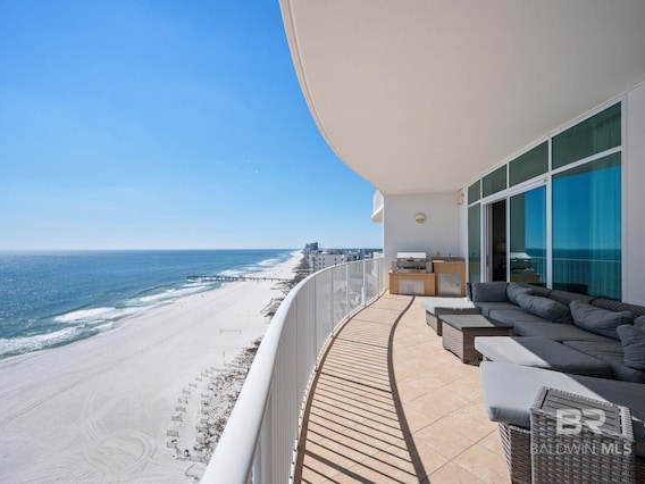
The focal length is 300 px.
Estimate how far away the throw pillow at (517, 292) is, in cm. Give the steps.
Endpoints: (506, 292), (532, 292)
Actual size: about 34.2 cm
Size in pixels = 532 - 506 = 26 px
Depth = focal length * actual size / size in pixels = 300 * 34.2 / 26 = 394.6 cm
